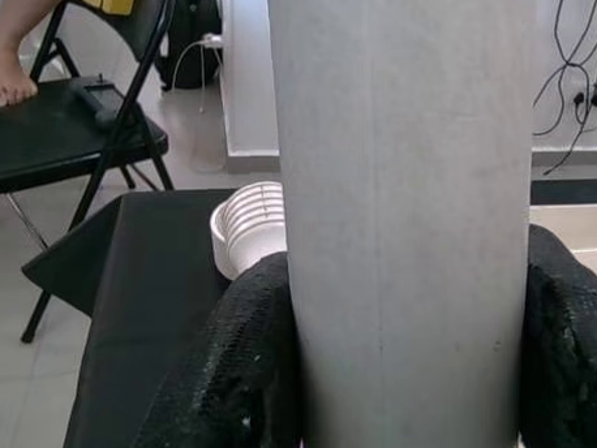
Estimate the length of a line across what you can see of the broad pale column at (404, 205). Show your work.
Physical span: about 3.2 cm
Endpoints: (287, 205), (527, 205)
Span in pixels = 527 - 287 = 240 px
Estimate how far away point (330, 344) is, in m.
0.070
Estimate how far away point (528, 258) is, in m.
0.077
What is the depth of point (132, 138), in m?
0.996
